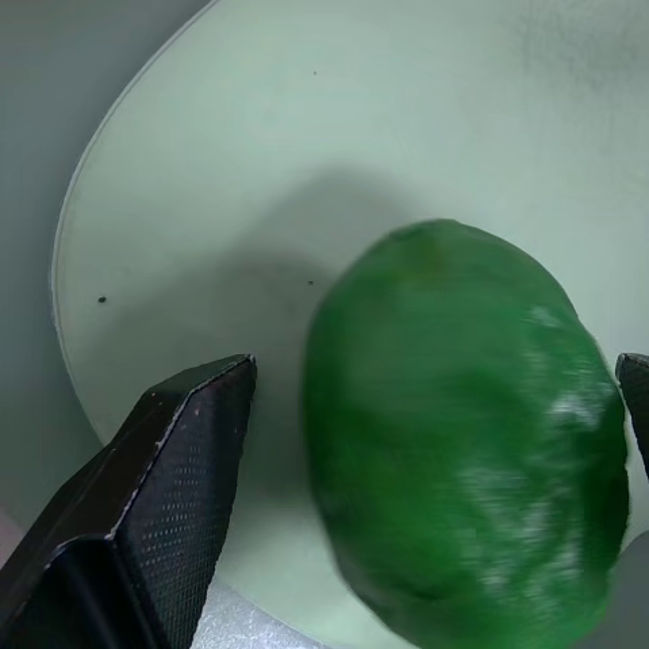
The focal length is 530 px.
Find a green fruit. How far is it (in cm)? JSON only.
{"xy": [465, 440], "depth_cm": 7.2}
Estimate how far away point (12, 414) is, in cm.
9.7
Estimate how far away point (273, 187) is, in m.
0.119
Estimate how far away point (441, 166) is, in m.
0.142
